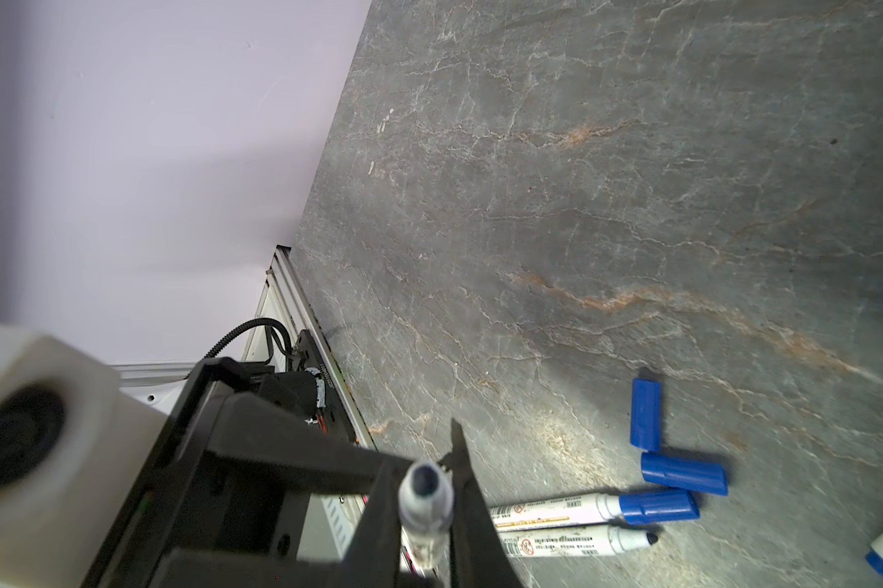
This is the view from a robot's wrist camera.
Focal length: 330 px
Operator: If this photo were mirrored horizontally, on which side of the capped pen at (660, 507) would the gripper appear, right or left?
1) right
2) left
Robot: 1)
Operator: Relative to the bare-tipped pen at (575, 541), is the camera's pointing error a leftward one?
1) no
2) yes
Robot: 2)
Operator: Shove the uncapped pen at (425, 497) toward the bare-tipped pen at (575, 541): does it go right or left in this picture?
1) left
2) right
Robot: 2)
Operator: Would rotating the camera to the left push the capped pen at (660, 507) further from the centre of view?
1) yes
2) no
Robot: 1)
